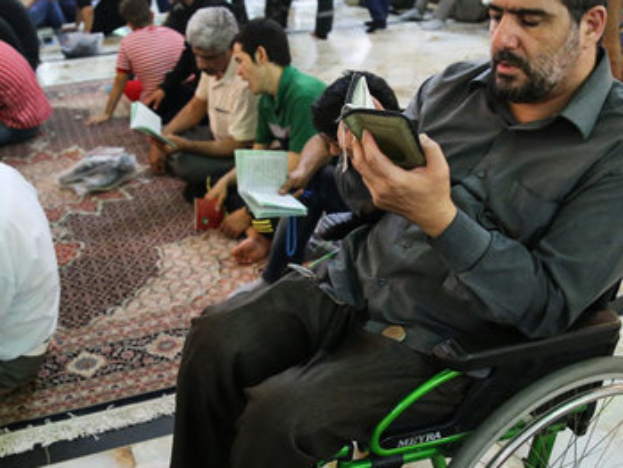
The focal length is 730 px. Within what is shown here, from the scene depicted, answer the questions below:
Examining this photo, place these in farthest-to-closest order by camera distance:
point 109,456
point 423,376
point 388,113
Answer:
point 109,456 > point 423,376 > point 388,113

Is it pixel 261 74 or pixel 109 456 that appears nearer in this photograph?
pixel 109 456

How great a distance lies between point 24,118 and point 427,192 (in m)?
3.95

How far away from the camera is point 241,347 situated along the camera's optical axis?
5.35 ft

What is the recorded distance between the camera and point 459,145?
1684 millimetres

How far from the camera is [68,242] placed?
3.50 meters

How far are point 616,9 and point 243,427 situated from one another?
81.8 inches

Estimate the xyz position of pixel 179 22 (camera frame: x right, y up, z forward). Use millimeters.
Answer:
(-888, 1415, 4921)

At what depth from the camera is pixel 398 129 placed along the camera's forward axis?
1270 mm

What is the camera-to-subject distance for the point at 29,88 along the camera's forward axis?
4606 mm

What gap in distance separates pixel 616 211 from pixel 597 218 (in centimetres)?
4

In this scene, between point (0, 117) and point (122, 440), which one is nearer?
point (122, 440)

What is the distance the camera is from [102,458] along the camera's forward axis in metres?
2.16

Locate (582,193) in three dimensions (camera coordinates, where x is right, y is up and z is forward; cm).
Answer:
(52, 8, 145)

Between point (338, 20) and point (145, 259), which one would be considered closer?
point (145, 259)

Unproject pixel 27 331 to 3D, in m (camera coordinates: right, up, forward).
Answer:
(-0.91, -0.31, 2.30)

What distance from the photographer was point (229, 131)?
3.74 m

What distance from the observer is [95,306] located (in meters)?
2.98

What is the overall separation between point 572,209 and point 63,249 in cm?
261

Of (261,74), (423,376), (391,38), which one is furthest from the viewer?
(391,38)

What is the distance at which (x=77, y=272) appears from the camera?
3.24m

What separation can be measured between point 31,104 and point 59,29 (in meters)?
3.66

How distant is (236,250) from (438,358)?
1997mm
